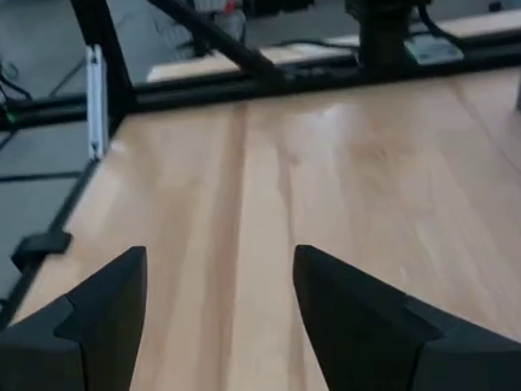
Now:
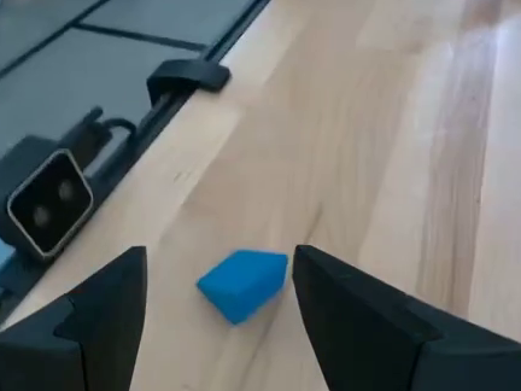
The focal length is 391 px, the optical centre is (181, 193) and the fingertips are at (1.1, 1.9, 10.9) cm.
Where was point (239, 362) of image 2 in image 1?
out of view
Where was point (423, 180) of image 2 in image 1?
[202, 282]
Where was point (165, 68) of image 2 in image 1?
[23, 246]
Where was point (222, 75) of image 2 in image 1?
[65, 239]
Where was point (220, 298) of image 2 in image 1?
out of view
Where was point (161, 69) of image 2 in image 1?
[19, 248]
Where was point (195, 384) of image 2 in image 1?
out of view
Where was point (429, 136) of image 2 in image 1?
[205, 245]
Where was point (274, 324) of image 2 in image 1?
out of view
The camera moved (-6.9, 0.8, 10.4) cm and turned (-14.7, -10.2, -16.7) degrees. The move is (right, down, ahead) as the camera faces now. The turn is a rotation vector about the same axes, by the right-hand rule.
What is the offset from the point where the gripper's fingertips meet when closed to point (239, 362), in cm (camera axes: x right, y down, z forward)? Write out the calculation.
In image 1: out of view, so can't triangulate
Depth by eye: about 16.2 cm
Right of the camera = (x - centre x) * depth / focal length = (239 - 181) * 16.2 / 391 = 2.4 cm
Down from the camera = (y - centre y) * depth / focal length = (362 - 193) * 16.2 / 391 = 7.0 cm
From the fingertips = (right, down, depth) - fingertips = (2.4, 7.0, 16.2) - (1.1, 1.9, 10.9) = (1.3, 5.1, 5.3) cm
If I closed now, would that point be between the fingertips? no
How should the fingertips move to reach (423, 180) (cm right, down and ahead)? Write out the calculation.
In image 1: (202, 282)
Lens distortion: small
Without the rotation = (202, 282) rotated by (14.7, 10.2, 16.7) degrees = (259, 194)
Parallax in x = 259 - 423 = -164 px
Pixels from centre = 259 - 181 = 78 px
Depth = (focal length * move right - pixels from centre * move ahead) / parallax = (391 * (-6.9) - 78 * 10.4) / (-164) = (-2697.9 - 811.2) / (-164) = -3509.1 / (-164) = 21.4 cm
Right of the camera: about 13.4 cm
Down from the camera: about -0.7 cm
From the fingertips = (right, down, depth) - fingertips = (13.4, -0.7, 21.4) - (1.1, 1.9, 10.9) = (12.3, -2.6, 10.5) cm
If I closed now, would that point be between the fingertips? no
